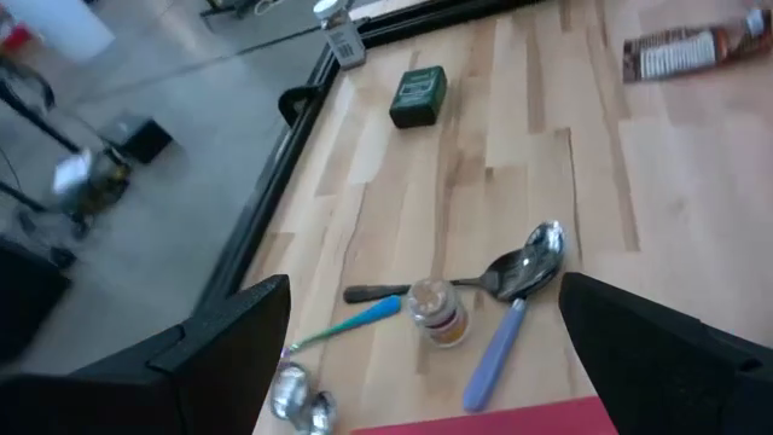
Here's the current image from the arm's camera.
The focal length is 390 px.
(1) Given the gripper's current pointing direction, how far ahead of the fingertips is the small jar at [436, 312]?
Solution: Roughly 15 centimeters ahead of the tips.
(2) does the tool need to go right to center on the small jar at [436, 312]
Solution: Yes.
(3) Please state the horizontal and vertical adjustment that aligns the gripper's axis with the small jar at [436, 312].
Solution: Go 2 centimeters right and 10 centimeters down.
